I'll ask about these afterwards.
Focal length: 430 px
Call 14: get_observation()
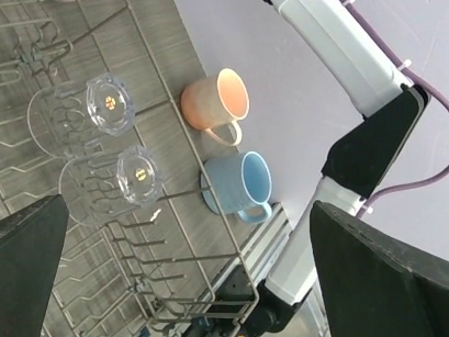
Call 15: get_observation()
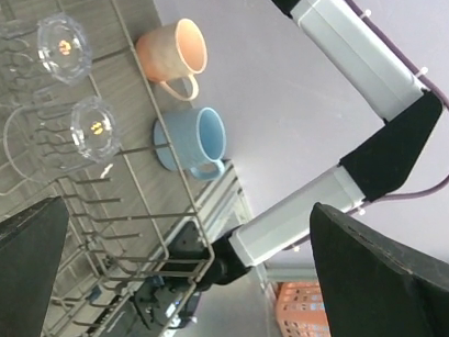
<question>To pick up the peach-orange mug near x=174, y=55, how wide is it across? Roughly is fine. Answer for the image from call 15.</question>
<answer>4 inches</answer>
